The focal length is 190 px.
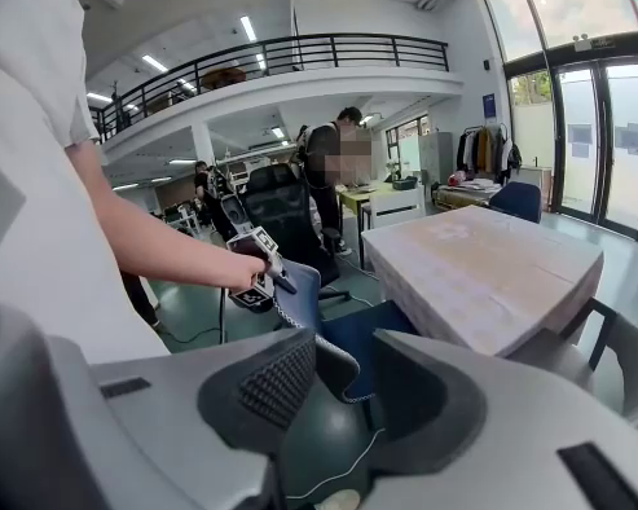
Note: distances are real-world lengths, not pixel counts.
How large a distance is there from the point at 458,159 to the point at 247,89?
4.179 metres

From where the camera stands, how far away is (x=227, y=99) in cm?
269.5

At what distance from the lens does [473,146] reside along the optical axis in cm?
264.3

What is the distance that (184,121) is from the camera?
9.202ft

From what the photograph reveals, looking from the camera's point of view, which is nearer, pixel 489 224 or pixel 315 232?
pixel 489 224

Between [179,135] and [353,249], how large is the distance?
4286 mm

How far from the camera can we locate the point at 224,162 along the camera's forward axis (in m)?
3.371

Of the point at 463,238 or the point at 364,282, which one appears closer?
the point at 463,238

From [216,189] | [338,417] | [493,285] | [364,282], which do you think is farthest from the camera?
[216,189]

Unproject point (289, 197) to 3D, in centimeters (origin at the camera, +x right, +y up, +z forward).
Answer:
(-23.0, 43.0, 143.8)

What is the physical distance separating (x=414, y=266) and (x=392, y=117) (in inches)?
232.66

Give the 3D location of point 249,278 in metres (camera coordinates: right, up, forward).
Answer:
(-0.131, -0.046, 0.365)

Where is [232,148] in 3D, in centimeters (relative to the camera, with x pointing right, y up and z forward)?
(-231.8, 269.3, 451.8)

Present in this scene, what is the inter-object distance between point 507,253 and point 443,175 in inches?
177.60

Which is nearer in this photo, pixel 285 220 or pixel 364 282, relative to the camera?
pixel 285 220

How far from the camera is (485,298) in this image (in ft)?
1.123

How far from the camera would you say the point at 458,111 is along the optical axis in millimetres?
2977

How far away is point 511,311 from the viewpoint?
28.5 cm

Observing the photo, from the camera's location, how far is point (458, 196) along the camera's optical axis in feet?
8.707

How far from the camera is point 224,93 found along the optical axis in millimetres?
2615

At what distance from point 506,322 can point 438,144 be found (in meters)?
4.824

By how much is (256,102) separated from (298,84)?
2.552 ft

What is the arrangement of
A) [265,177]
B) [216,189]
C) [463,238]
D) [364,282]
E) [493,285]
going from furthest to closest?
1. [216,189]
2. [364,282]
3. [265,177]
4. [463,238]
5. [493,285]
